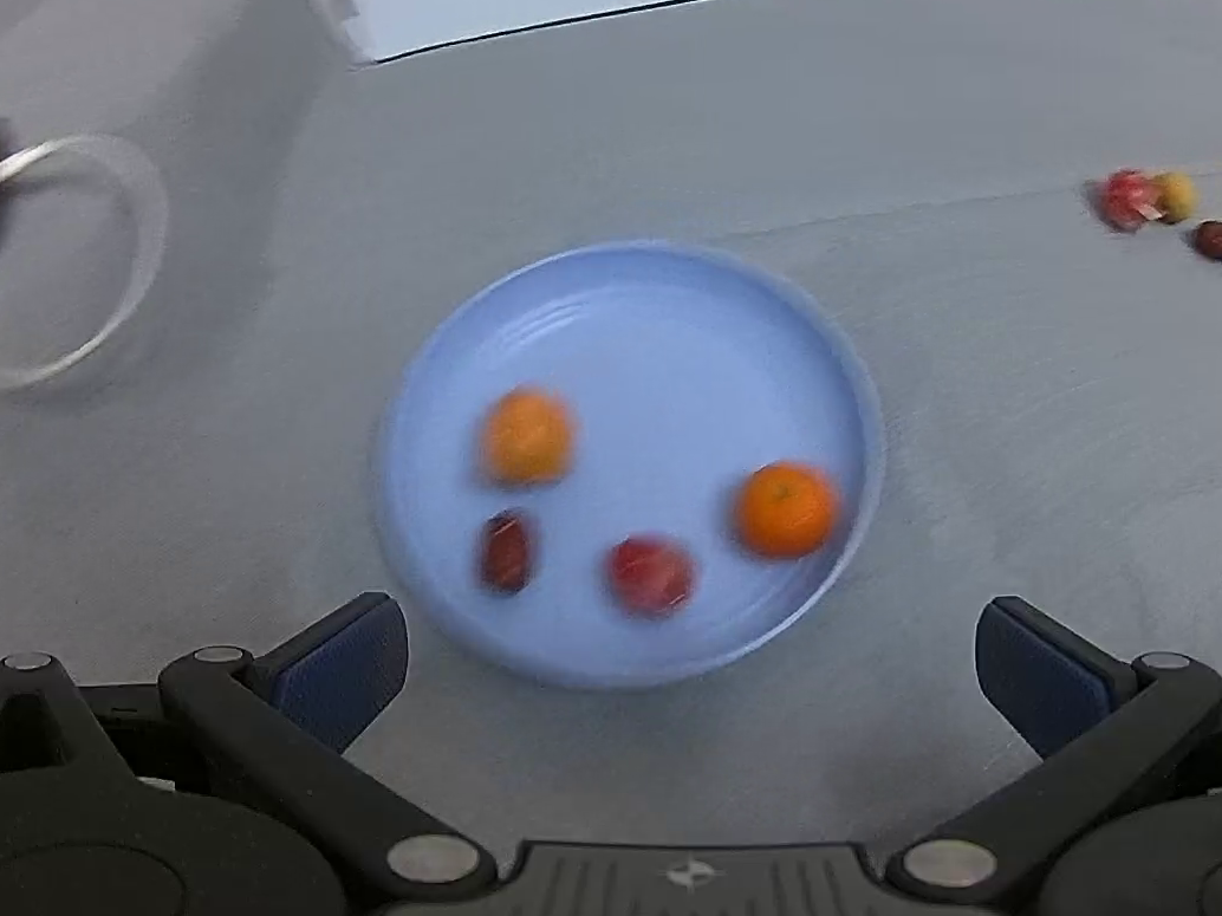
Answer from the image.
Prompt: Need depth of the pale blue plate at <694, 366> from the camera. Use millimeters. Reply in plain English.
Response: The estimated depth of the pale blue plate at <694, 366> from the camera is 388 millimeters.

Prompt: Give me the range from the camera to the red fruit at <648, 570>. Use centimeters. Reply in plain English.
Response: The camera sees the red fruit at <648, 570> at a depth of 31.9 centimeters.

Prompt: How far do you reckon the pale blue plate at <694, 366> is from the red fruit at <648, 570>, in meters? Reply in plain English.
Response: The real-world distance between the pale blue plate at <694, 366> and the red fruit at <648, 570> is approximately 0.104 meters.

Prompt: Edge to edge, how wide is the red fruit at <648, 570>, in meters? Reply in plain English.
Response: Edge to edge, the red fruit at <648, 570> spans 0.033 meters.

